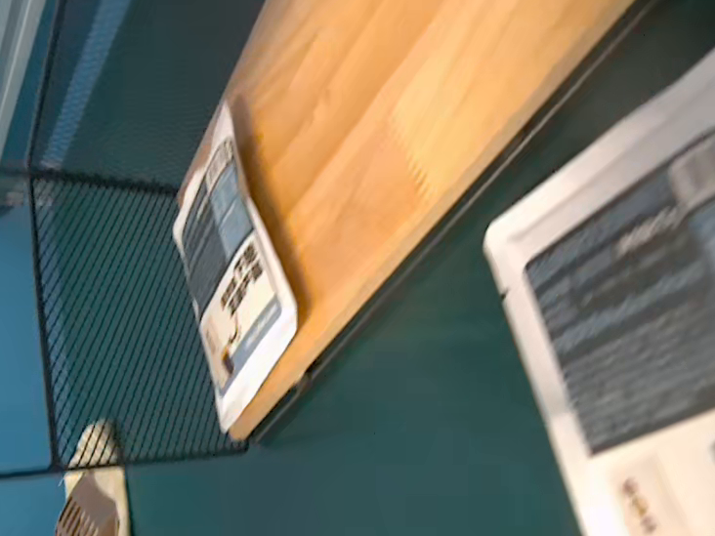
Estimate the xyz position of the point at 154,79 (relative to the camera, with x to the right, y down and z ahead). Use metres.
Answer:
(-0.135, -0.117, 0.473)

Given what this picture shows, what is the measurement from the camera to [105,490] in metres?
0.53

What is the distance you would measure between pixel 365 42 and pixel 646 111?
4.82 inches

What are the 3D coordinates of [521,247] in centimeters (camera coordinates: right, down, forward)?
(5.0, -0.5, 19.8)

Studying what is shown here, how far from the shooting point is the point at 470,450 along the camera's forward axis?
8.53 inches

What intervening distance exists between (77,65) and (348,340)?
456 mm

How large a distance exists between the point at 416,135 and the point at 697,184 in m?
0.10

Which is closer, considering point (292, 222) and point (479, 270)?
point (479, 270)

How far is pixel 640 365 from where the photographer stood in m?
0.16

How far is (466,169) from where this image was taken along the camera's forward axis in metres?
0.21

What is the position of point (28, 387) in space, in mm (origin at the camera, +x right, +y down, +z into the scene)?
(-345, 121, 712)

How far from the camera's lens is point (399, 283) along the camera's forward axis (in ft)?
0.83

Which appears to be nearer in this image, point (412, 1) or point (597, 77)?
point (597, 77)

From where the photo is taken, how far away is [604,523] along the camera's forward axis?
6.59 inches

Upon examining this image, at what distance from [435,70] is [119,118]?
375mm

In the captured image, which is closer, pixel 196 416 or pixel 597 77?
pixel 597 77

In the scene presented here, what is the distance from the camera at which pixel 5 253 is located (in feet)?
2.46

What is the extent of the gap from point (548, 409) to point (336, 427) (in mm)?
119

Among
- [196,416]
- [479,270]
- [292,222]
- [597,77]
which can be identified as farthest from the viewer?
[196,416]

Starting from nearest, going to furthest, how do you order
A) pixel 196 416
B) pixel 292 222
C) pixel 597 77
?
pixel 597 77 → pixel 292 222 → pixel 196 416

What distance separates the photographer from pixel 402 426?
246mm

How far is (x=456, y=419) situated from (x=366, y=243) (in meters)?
0.07

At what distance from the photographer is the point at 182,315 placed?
1.375 ft
